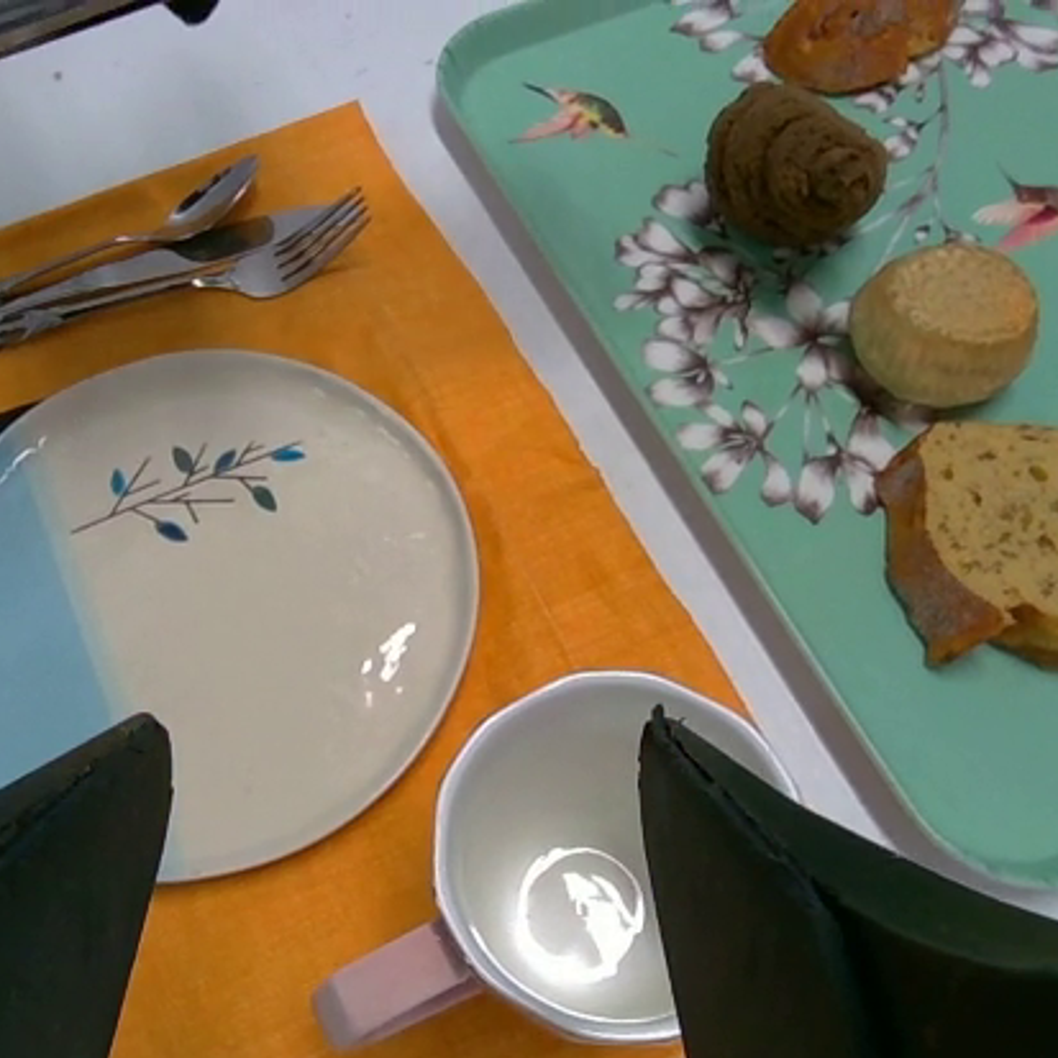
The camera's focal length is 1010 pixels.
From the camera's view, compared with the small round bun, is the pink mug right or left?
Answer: left
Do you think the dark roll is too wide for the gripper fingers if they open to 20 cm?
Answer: No.
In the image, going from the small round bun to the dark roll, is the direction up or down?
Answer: up
